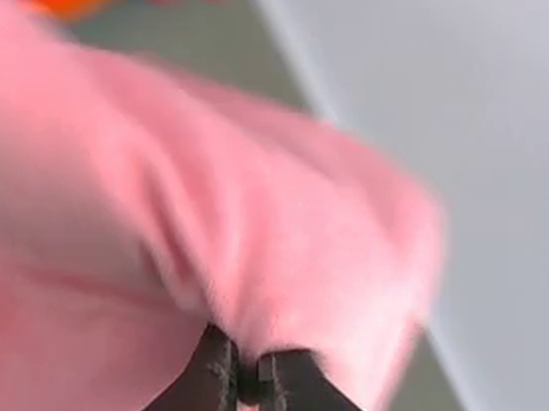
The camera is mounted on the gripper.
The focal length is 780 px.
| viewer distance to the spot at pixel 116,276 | 0.163 meters. |
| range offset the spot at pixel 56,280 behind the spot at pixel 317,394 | 0.073 meters. |
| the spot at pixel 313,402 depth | 0.098 meters. |
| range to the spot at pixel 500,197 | 0.701 meters. |
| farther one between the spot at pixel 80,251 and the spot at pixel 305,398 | The spot at pixel 80,251. |
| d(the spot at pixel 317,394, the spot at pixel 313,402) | 0.003 meters. |
